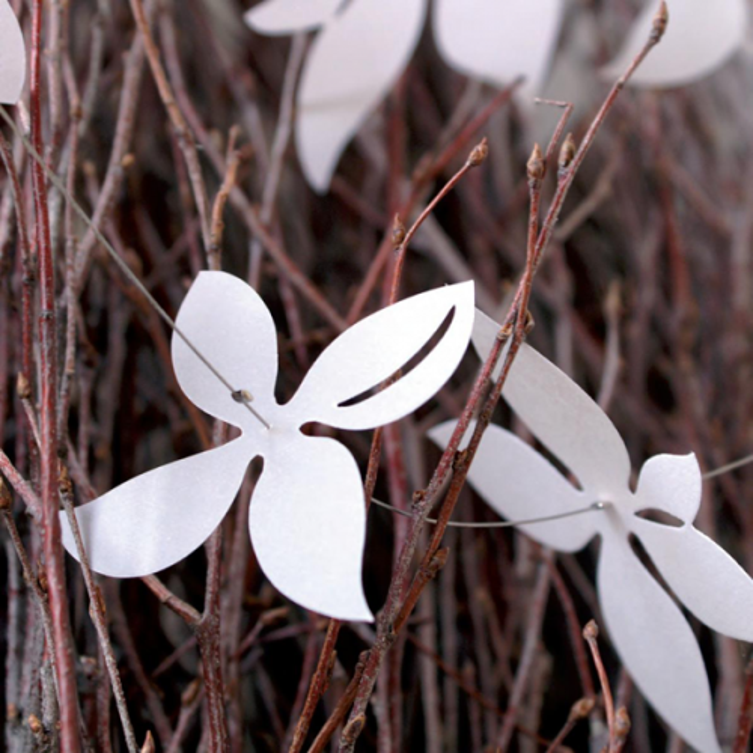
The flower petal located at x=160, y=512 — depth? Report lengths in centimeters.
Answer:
22.2 cm.
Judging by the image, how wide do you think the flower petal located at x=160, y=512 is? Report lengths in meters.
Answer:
0.017 m.
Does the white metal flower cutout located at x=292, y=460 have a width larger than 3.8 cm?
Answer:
Yes.
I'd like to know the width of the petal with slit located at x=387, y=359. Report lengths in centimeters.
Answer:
1.8 cm.
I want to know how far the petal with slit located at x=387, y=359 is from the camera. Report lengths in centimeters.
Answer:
21.9 cm.
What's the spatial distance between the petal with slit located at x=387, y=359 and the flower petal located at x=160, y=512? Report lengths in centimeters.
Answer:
4.9 cm.
